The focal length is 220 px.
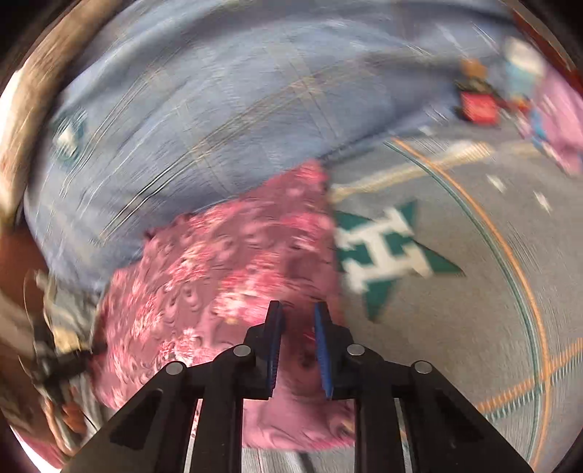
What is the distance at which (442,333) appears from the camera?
0.344 ft

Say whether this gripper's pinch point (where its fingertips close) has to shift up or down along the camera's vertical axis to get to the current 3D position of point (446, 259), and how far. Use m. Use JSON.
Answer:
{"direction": "up", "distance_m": 0.028}

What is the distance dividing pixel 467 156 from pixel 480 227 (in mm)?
92

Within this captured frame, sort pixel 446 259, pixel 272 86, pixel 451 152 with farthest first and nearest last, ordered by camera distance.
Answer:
pixel 272 86 → pixel 451 152 → pixel 446 259

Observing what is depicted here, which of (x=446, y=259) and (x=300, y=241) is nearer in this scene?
(x=446, y=259)

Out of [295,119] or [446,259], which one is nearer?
[446,259]

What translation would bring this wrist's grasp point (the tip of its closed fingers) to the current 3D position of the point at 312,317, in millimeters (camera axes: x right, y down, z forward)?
(10, 6, 4)

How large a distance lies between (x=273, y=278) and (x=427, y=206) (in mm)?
134

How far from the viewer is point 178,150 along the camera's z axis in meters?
0.269

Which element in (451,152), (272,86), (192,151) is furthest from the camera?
(192,151)

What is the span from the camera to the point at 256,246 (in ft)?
0.614

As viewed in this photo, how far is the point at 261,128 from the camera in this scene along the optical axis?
0.254 meters

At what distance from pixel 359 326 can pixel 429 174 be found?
149 mm

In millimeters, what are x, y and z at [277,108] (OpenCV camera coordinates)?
(-21, -171, 238)

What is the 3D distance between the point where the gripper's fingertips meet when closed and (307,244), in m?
0.060

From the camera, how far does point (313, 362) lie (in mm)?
113

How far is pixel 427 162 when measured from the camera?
18.3 cm

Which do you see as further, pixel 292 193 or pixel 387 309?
pixel 292 193

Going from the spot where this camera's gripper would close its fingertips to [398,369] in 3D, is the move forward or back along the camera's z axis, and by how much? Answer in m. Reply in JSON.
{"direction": "back", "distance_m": 0.060}

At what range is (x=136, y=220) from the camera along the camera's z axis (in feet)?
1.099

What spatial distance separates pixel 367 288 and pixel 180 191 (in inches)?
11.71

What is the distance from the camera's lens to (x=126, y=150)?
0.857 ft

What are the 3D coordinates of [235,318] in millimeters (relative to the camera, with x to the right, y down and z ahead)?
(-42, 50, 149)

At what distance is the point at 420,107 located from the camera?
232 mm

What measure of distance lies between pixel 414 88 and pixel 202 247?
0.336m

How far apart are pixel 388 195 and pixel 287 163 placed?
0.484 feet

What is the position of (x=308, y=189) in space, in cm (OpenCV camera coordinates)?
(1.4, -5.8, 22.2)
